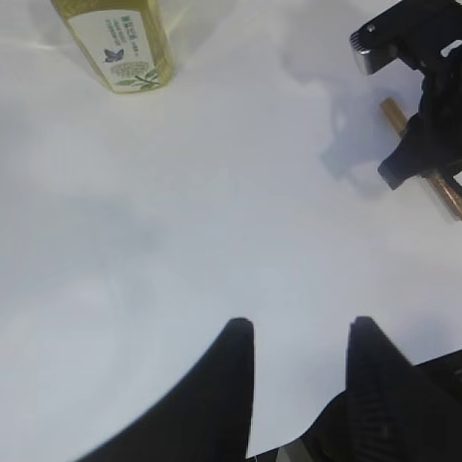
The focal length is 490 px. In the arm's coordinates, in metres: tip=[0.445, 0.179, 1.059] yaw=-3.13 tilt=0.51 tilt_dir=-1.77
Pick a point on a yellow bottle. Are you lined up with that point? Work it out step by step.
Yellow bottle: at (119, 34)
Spot straight below the gripper: (255, 305)
Gap right in the image: about -0.097 m
Gap up in the image: about 0.181 m
Image right, in the arm's axes = (cos(yaw), sin(yaw)) = (cos(-3.13), sin(-3.13)) = (-1.000, -0.012)
Image up, in the arm's axes = (-sin(yaw), cos(yaw)) = (0.012, -1.000)
Move = gap right * image right + gap up * image up = -0.097 * (-1.000, -0.012) + 0.181 * (0.012, -1.000) = (0.099, -0.180) m
Target = tip + move = (0.445, 0.179) + (0.099, -0.180) = (0.544, -0.001) m
Length of the move = sqrt(0.099^2 + (-0.180)^2) = 0.205 m
Lined up (within 0.02 m)? 0.205 >= 0.02, so no
